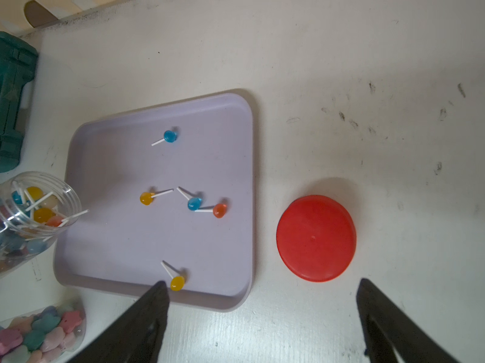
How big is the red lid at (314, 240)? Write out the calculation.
Actual span ≈ 6.7 cm
Edges: (294, 273), (338, 203)
Span in pixels = sqrt((338 - 294)^2 + (273 - 203)^2) = 83 px
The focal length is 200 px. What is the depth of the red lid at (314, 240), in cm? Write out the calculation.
Distance = focal length * actual span / span in pixels = 200 * 6.7 / 83 = 16.1 cm
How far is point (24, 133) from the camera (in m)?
0.395
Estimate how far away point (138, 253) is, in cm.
26.1
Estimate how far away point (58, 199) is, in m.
0.232
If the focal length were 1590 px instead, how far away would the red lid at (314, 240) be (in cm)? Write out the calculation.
Distance = focal length * actual span / span in pixels = 1590 * 6.7 / 83 = 128.3 cm
